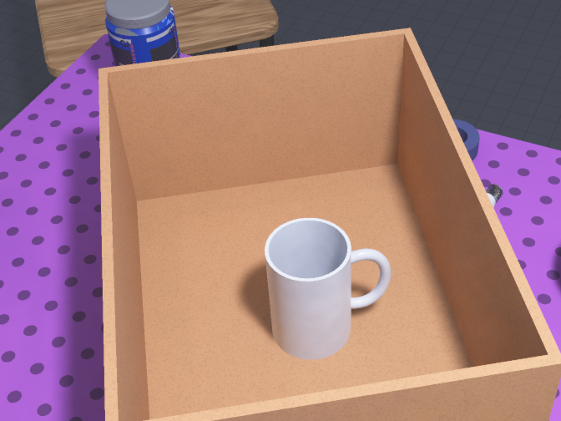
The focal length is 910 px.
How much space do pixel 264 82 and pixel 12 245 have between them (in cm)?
30.8

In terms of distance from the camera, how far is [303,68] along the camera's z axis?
0.882 m

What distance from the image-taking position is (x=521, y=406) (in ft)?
2.047

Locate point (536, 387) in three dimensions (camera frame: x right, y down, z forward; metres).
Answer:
(0.172, 0.119, 0.610)

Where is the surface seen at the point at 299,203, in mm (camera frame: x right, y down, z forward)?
(20, -7, 953)

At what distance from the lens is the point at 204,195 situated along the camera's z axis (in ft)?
3.178

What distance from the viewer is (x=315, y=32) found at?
248.7cm

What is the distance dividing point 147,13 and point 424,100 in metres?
0.332

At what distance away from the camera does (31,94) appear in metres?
2.353

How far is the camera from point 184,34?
169.3cm

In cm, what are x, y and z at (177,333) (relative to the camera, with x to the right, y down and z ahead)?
(-9.5, 11.3, 83.9)

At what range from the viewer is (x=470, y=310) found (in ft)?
2.551

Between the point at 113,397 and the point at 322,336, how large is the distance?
9.58 inches

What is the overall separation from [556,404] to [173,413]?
1.067 ft

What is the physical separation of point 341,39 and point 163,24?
0.753 ft

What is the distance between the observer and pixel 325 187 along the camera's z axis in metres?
0.968

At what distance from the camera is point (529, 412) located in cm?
63.1
